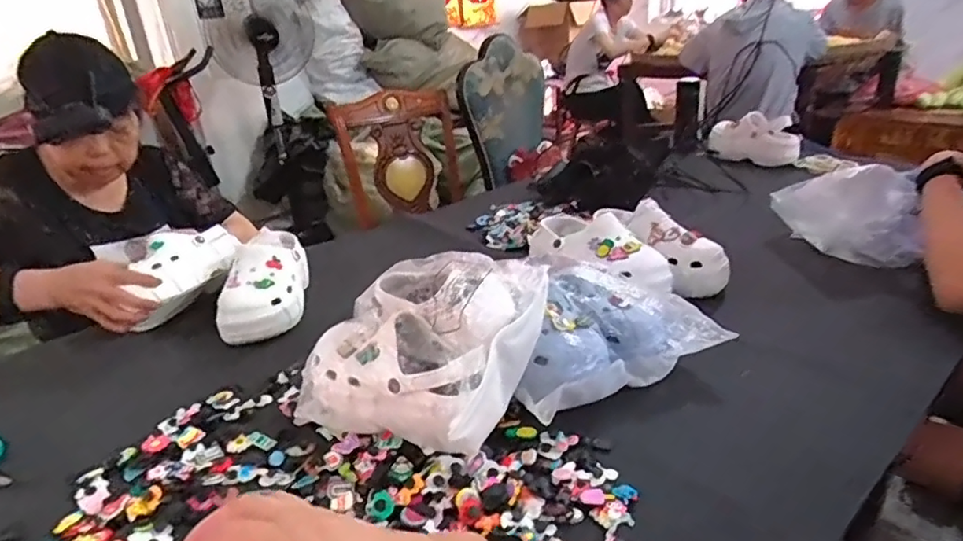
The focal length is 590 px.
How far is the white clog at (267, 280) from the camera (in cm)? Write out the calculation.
Edges: (262, 228), (262, 340)
Physical span: about 17.7 cm
Span in pixels = 340 - 228 = 112 px
Distance = focal length * physical span / span in pixels = 590 * 17.7 / 112 = 93.2 cm
